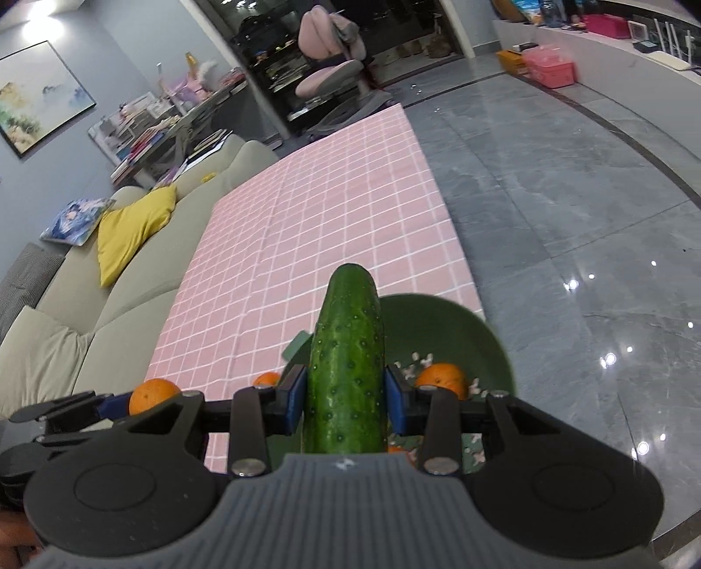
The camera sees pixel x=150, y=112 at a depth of 67 inches.
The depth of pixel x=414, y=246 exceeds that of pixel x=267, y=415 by 13 inches.
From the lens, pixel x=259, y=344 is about 18 inches away.
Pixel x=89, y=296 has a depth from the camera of 43 inches.
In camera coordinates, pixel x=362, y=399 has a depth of 4 inches.
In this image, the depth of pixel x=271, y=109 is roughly 93 inches.
